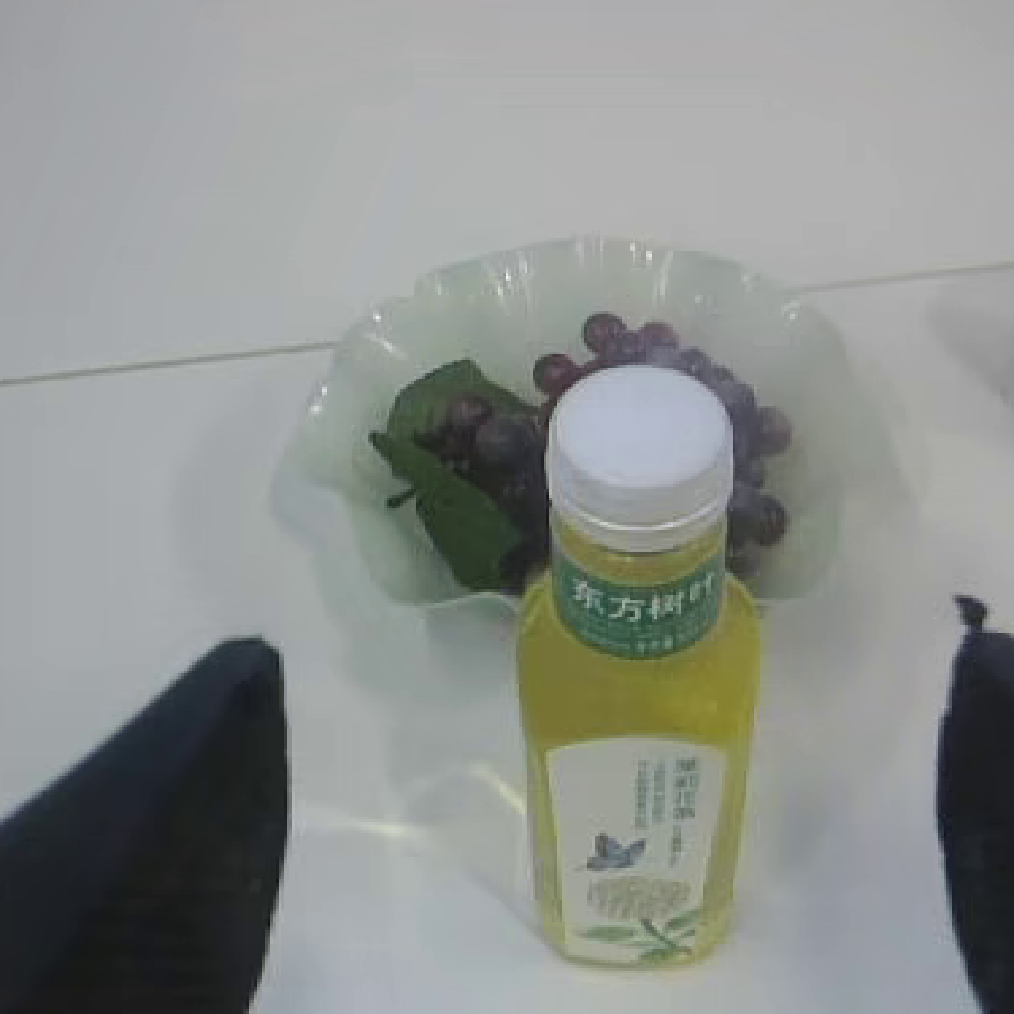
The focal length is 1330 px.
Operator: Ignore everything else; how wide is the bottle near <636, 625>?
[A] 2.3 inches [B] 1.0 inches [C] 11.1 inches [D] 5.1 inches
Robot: [A] 2.3 inches
